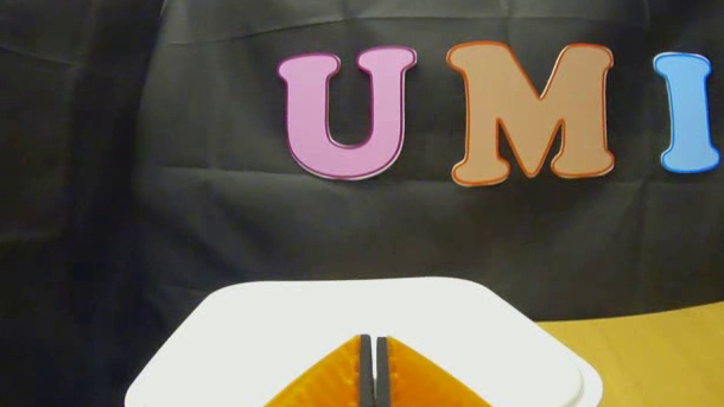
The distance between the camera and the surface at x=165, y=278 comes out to 0.89 m.
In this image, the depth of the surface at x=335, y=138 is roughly 0.74 m.
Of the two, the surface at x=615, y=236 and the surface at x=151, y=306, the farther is the surface at x=151, y=306.
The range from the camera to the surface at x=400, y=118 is 0.68 m.
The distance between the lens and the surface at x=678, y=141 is 0.55 m.
